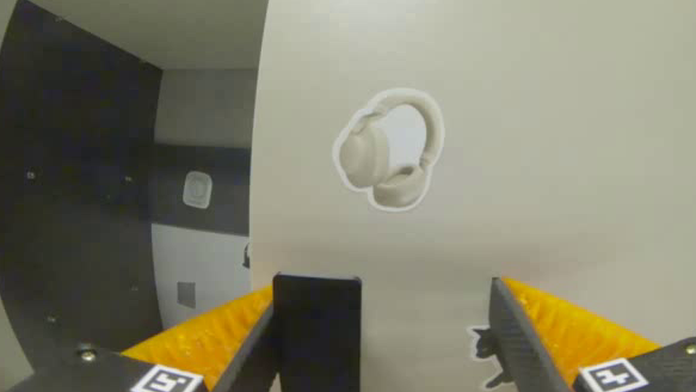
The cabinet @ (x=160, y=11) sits 25 centimeters from the camera.
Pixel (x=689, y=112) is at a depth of 13 centimeters.
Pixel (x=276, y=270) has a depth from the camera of 16 centimeters.
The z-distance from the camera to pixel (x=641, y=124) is 14 centimeters.
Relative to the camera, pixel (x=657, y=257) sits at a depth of 14 centimeters.
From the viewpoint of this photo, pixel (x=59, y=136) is 28 centimeters away.
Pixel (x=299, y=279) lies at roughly 14 centimeters from the camera.
